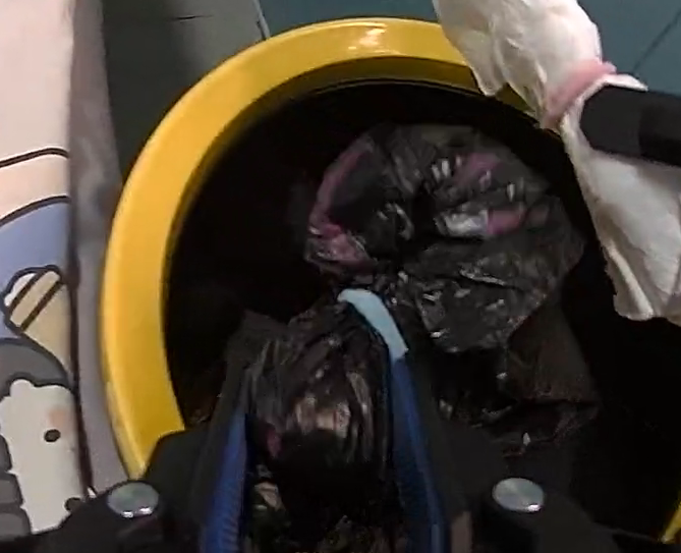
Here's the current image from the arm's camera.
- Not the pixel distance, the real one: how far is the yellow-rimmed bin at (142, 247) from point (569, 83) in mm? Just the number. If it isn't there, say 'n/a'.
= 136
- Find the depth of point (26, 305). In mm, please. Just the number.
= 231
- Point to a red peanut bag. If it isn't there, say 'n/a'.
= n/a
